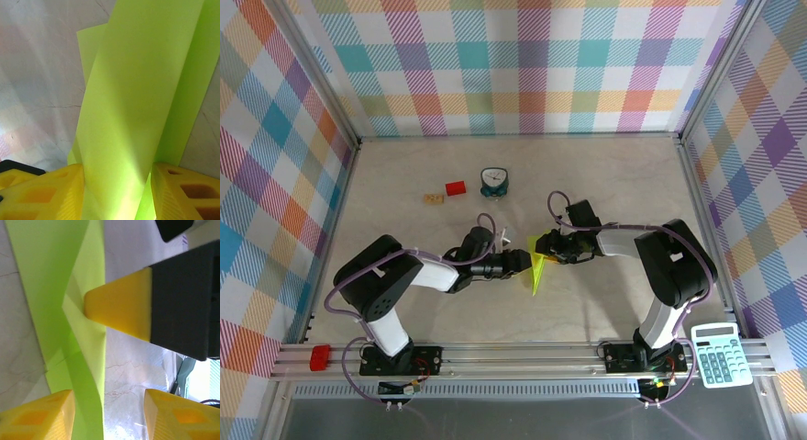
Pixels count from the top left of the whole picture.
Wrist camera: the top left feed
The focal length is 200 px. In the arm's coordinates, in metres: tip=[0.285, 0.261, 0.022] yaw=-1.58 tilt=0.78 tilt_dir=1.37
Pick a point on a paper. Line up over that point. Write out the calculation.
Paper: pixel (142, 78)
Spot straight below the gripper: (117, 174)
Error right in the picture ≈ 0.009 m
Error up in the picture ≈ 0.046 m
Picture right, in the arm's axes = (cos(yaw), sin(yaw)) = (cos(-1.58), sin(-1.58)) = (-0.009, -1.000)
Picture up, in the arm's axes = (-sin(yaw), cos(yaw)) = (1.000, -0.009)
Move = error right * picture right + error up * picture up = 0.009 * (-0.009, -1.000) + 0.046 * (1.000, -0.009) = (0.046, -0.009) m
Target = tip + move = (0.285, 0.261) + (0.046, -0.009) = (0.331, 0.252) m
Length of the move = sqrt(0.046^2 + (-0.009)^2) = 0.047 m
Lined up to begin with (within 0.02 m)? 0.047 >= 0.02, so no
